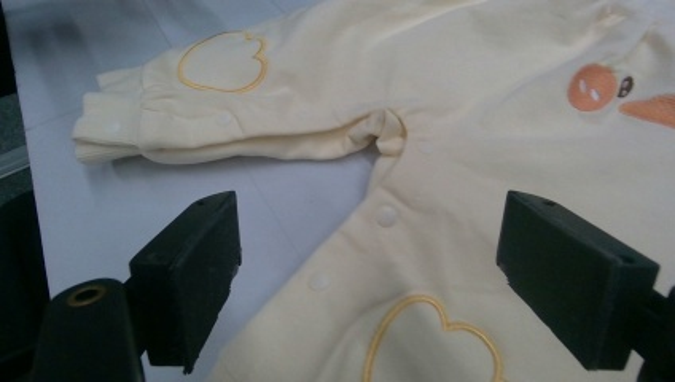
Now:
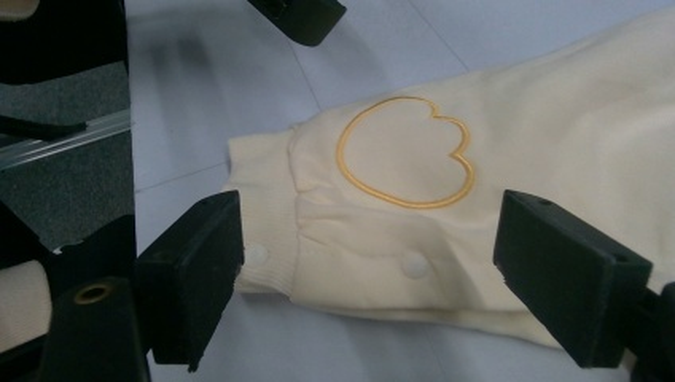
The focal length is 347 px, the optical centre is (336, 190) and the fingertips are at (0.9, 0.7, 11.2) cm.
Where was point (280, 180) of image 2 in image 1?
[133, 88]
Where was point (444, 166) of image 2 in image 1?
[249, 64]
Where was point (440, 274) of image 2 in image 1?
[240, 121]
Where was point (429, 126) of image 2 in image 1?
[240, 44]
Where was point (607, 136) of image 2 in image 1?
[366, 39]
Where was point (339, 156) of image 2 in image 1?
[179, 72]
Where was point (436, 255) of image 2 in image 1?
[239, 111]
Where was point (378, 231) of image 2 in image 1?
[198, 102]
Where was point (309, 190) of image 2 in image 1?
[151, 86]
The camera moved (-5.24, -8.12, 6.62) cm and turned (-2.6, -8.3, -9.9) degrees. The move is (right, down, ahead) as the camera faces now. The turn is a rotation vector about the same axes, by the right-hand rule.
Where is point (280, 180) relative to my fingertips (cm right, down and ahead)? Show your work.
Match in image 1: (133, 88)
Lens distortion: small
With the camera's turn undone = (133, 88) rotated by (2.6, 8.3, 9.9) degrees = (213, 50)
Disparity in y = 50 - 180 = -130 px
Pixels from centre = 50 - 190 = -140 px
Depth = (focal length × move down - pixels from centre × move ahead) / disparity = (347 × (-8.12) - (-140) × 6.62) / (-130) = (-2817.64 - (-926.8)) / (-130) = -1890.84 / (-130) = 14.5 cm
Right of the camera = (x - centre x) × depth / focal length = (280 - 336) × 14.5 / 347 = -2.3 cm
Down from the camera = (y - centre y) × depth / focal length = (180 - 190) × 14.5 / 347 = -0.4 cm
Offset = (right, down, depth) - fingertips = (-2.3, -0.4, 14.5) - (0.9, 0.7, 11.2) = (-3.2, -1.1, 3.3) cm
Would the fingertips close on that exact spot? no
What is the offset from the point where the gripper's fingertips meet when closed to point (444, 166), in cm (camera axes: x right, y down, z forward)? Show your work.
Match in image 1: (249, 64)
Lens distortion: small
With the camera's turn undone = (249, 64) rotated by (2.6, 8.3, 9.9) degrees = (324, 40)
Disparity in y = 40 - 166 = -126 px
Pixels from centre = 40 - 190 = -150 px
Depth = (focal length × move down - pixels from centre × move ahead) / disparity = (347 × (-8.12) - (-150) × 6.62) / (-126) = (-2817.64 - (-993)) / (-126) = -1824.64 / (-126) = 14.5 cm
Right of the camera = (x - centre x) × depth / focal length = (444 - 336) × 14.5 / 347 = 4.5 cm
Down from the camera = (y - centre y) × depth / focal length = (166 - 190) × 14.5 / 347 = -1.0 cm
Offset = (right, down, depth) - fingertips = (4.5, -1.0, 14.5) - (0.9, 0.7, 11.2) = (3.6, -1.7, 3.3) cm
Would the fingertips close on that exact spot? no
